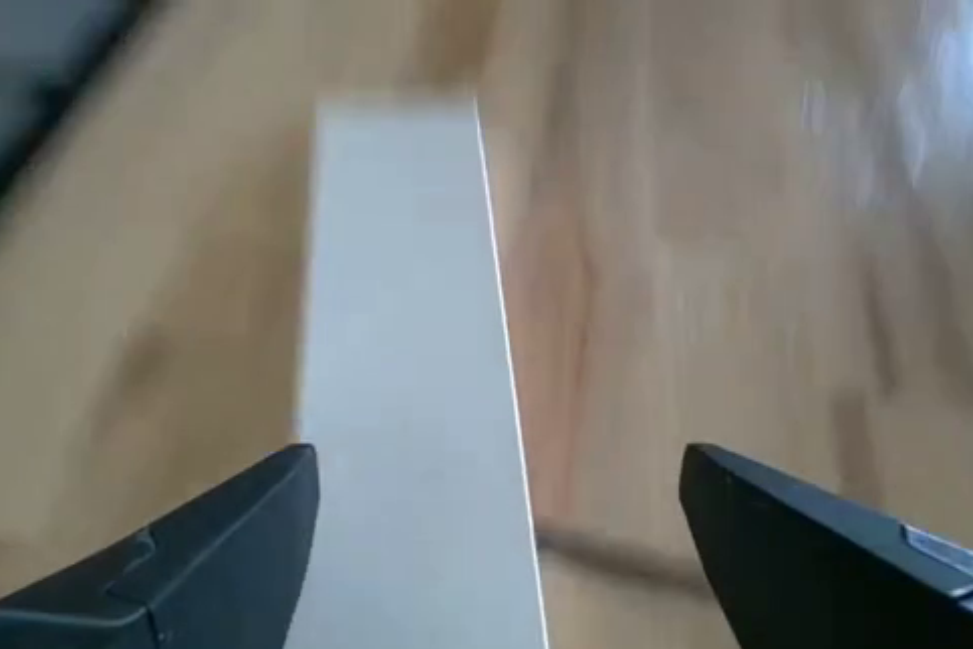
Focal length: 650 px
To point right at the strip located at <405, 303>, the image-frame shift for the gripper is up.
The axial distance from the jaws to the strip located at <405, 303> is 63 mm.
